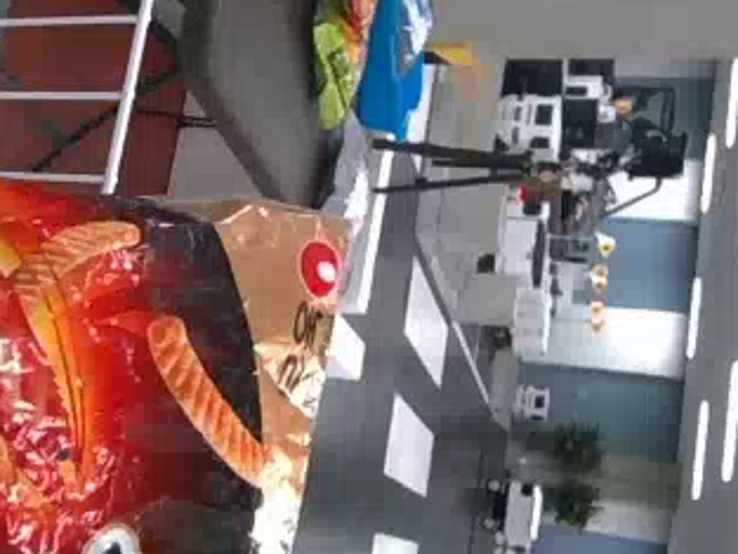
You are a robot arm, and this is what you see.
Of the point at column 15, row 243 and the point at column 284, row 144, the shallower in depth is the point at column 15, row 243.
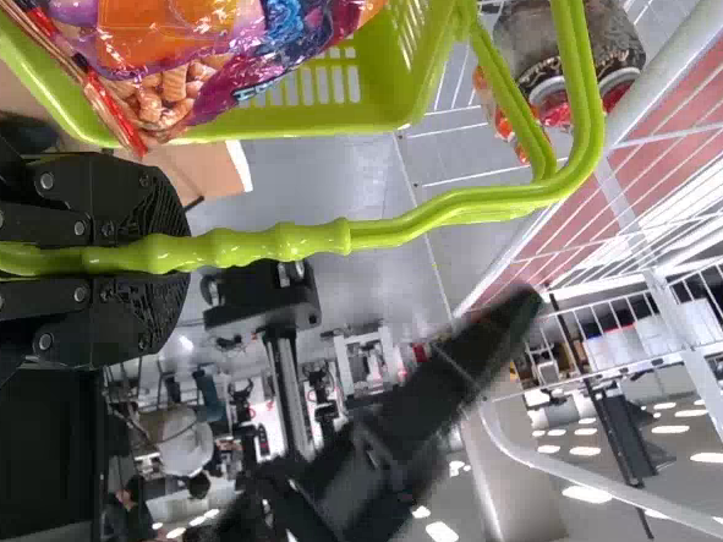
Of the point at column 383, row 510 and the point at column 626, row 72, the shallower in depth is the point at column 383, row 510.
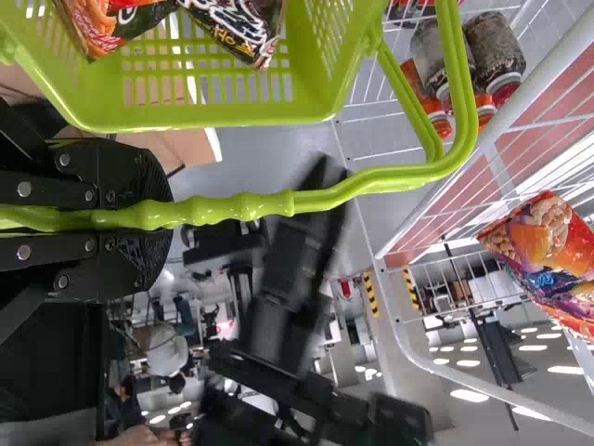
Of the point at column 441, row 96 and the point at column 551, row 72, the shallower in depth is the point at column 551, row 72.
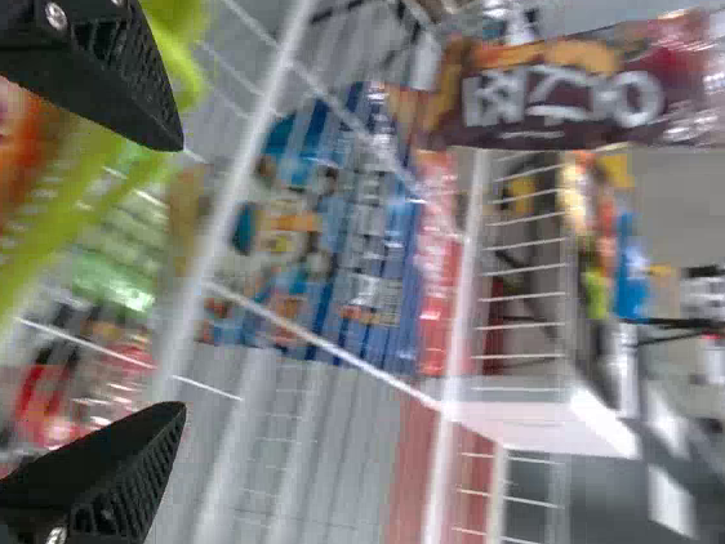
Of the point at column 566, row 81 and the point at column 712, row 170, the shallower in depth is the point at column 566, row 81.
